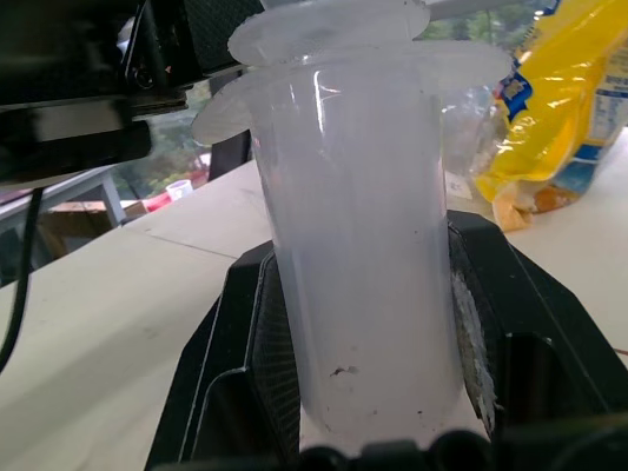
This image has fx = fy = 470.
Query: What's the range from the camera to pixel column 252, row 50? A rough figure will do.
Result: 8 cm
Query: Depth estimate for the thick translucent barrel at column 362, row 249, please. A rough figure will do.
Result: 8 cm
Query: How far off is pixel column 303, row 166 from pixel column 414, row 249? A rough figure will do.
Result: 2 cm
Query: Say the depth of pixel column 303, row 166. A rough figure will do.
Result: 8 cm
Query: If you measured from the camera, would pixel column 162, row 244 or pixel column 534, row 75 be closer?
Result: Pixel column 534, row 75
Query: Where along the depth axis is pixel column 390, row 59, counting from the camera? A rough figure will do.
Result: 7 cm
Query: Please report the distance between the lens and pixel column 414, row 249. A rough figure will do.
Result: 8 cm
